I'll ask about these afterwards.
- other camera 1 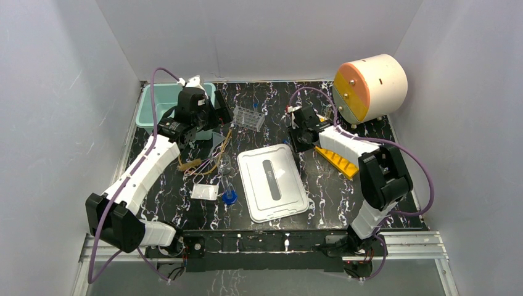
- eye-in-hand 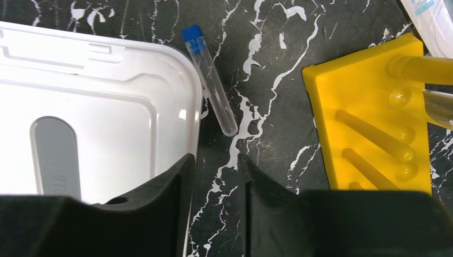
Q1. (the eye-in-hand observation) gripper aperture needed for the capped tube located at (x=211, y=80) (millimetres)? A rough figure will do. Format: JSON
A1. {"answer_mm": 13}

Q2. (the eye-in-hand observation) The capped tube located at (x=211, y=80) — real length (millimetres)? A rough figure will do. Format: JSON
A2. {"answer_mm": 87}

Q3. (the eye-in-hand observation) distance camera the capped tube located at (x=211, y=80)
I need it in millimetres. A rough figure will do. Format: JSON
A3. {"answer_mm": 176}

